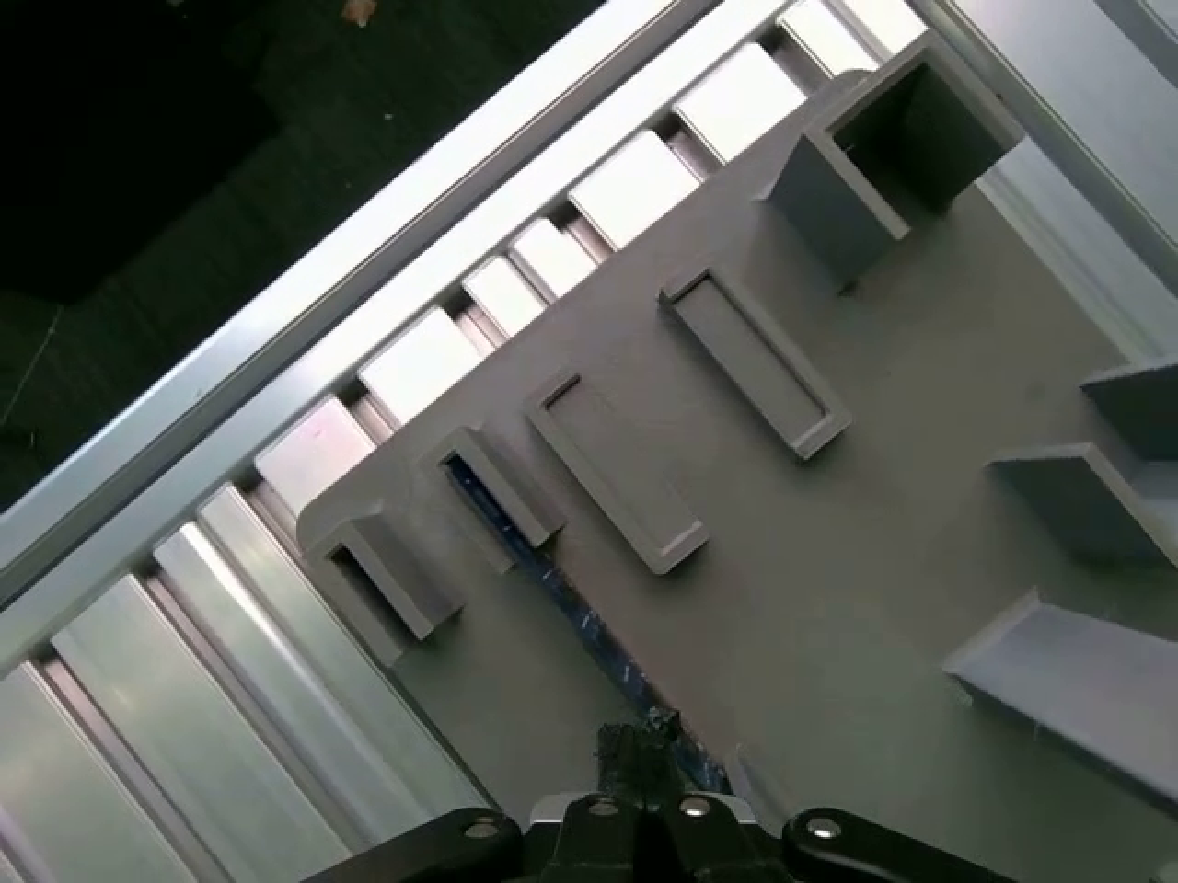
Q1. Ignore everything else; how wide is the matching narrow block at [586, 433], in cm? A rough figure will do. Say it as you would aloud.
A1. two centimetres

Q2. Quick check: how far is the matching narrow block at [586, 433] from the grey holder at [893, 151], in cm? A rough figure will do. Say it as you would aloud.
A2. eleven centimetres

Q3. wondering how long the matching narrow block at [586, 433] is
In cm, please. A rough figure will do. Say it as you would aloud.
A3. six centimetres

